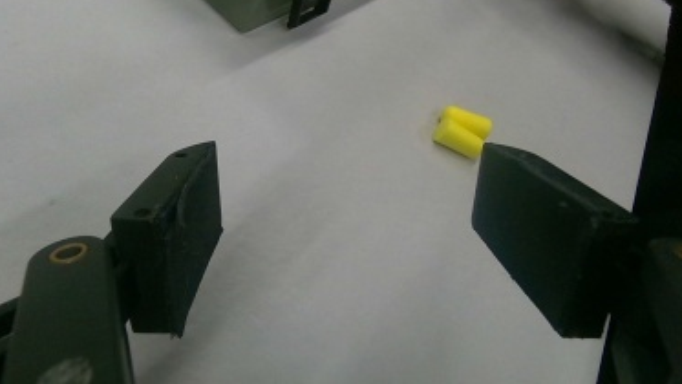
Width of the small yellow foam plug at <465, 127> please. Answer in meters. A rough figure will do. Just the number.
0.02

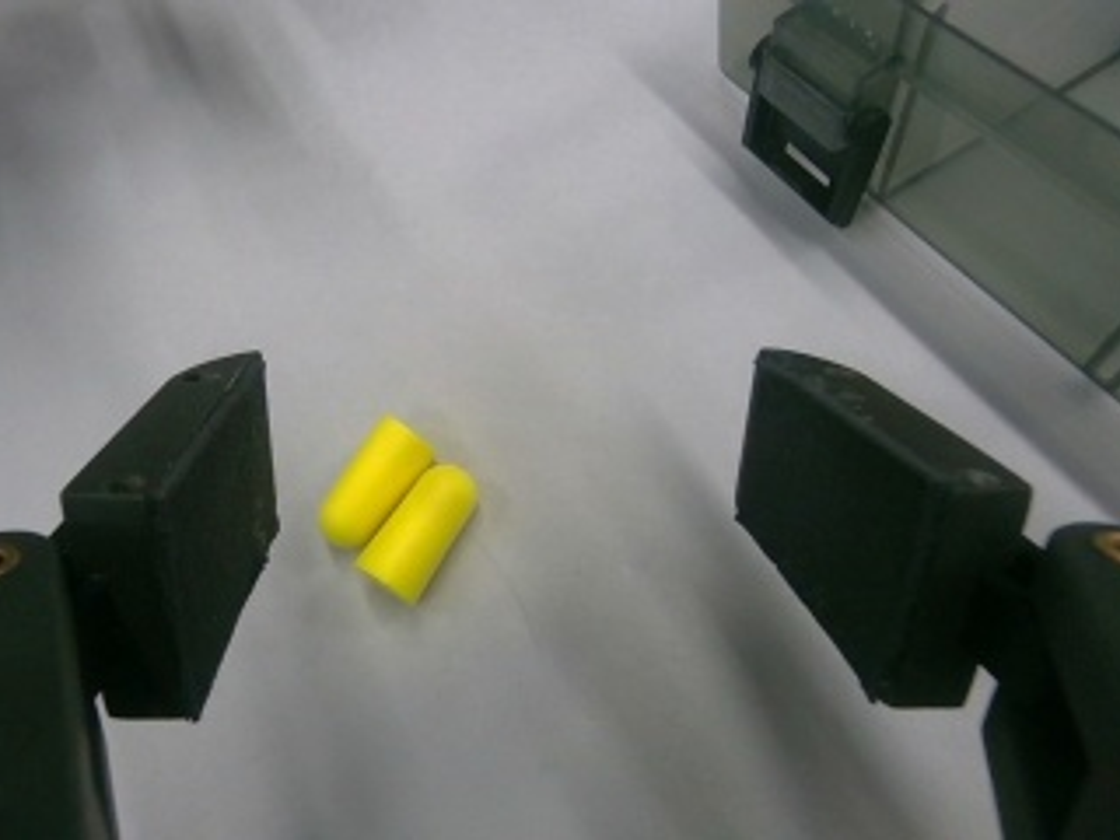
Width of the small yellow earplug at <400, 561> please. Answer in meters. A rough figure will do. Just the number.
0.01

